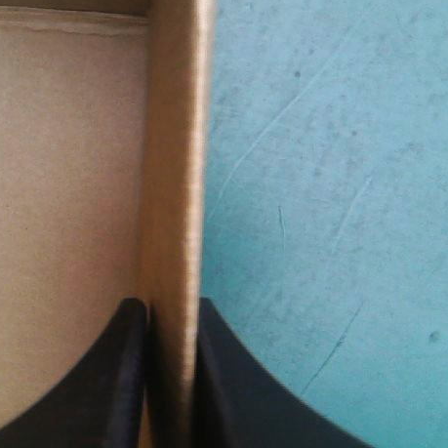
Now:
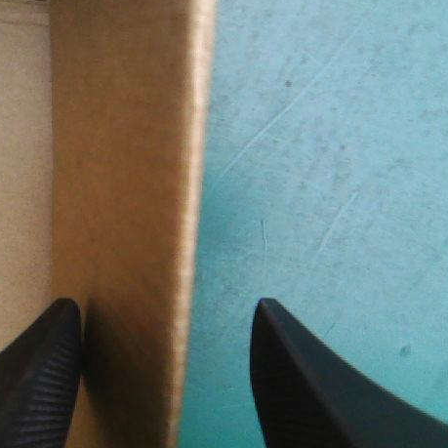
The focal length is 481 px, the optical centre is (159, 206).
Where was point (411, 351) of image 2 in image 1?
[440, 337]
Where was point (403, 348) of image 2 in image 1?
[432, 334]
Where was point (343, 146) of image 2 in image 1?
[354, 132]
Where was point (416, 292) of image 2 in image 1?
[439, 275]
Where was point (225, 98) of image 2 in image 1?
[238, 90]
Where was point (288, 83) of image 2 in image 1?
[297, 73]
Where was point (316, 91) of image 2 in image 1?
[325, 80]
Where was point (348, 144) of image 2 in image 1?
[360, 130]
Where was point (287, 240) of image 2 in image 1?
[305, 227]
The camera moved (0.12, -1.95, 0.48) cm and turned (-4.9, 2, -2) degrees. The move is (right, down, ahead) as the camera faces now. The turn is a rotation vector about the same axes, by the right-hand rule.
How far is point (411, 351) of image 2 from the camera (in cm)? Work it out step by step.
In image 1: (440, 337)
Lens distortion: small
With the camera's turn undone = (440, 337) rotated by (4.9, -2, 2) degrees = (409, 301)
Shift in y = 301 - 351 = -50 px
Pixels from centre = 301 - 206 = 95 px
Depth = (focal length * move down - pixels from centre * move ahead) / shift = (481 * (-1.95) - 95 * 0.48) / (-50) = (-937.95 - 45.6) / (-50) = -983.55 / (-50) = 19.7 cm
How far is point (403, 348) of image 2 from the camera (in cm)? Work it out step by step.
In image 1: (432, 334)
Lens distortion: small
With the camera's turn undone = (432, 334) rotated by (4.9, -2, 2) degrees = (402, 298)
Shift in y = 298 - 348 = -50 px
Pixels from centre = 298 - 206 = 92 px
Depth = (focal length * move down - pixels from centre * move ahead) / shift = (481 * (-1.95) - 92 * 0.48) / (-50) = (-937.95 - 44.16) / (-50) = -982.11 / (-50) = 19.6 cm
